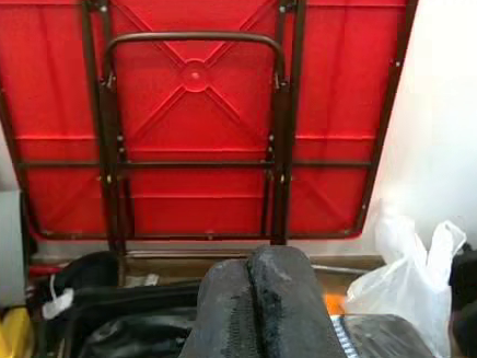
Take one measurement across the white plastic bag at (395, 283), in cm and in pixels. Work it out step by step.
Physical size ≈ 20.9 cm
Edges: (360, 277), (450, 293)
Size in pixels = √((450 − 360)² + (293 − 277)²) = 91 px
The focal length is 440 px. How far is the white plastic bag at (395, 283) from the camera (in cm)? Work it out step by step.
Depth = focal length × physical size / size in pixels = 440 × 20.9 / 91 = 101.1 cm
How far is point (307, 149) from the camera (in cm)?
104.0
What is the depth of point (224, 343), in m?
0.07
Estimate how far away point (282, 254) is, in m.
0.09
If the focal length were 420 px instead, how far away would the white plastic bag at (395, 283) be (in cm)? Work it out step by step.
Depth = focal length × physical size / size in pixels = 420 × 20.9 / 91 = 96.5 cm
